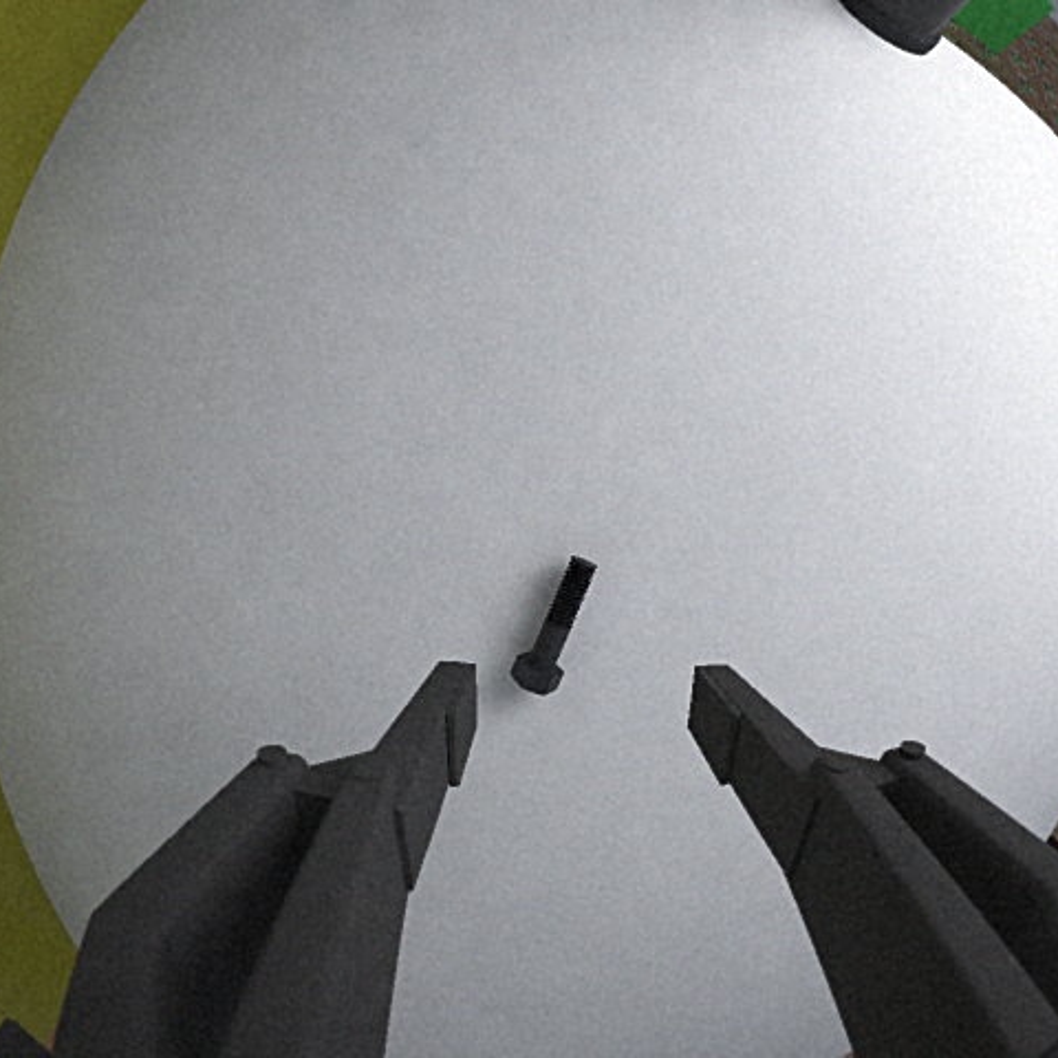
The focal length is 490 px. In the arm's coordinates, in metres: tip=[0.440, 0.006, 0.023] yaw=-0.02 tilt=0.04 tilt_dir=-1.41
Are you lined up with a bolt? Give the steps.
Bolt: pixel (554, 631)
Going straight down, the gripper lands at: (568, 599)
Error right in the picture ≈ -0.006 m
Error up in the picture ≈ -0.013 m
Picture right, in the arm's axes = (cos(yaw), sin(yaw)) = (cos(-0.02), sin(-0.02)) = (1.000, -0.020)
Picture up, in the arm's axes = (-sin(yaw), cos(yaw)) = (0.020, 1.000)
Move = error right * picture right + error up * picture up = -0.006 * (1.000, -0.020) + (-0.013) * (0.020, 1.000) = (-0.006, -0.013) m
New position = tip + move = (0.440, 0.006) + (-0.006, -0.013) = (0.434, -0.007) m
Distance to move = sqrt((-0.006)^2 + (-0.013)^2) = 0.014 m
Lined up (within 0.02 m)? 0.014 < 0.02, so yes
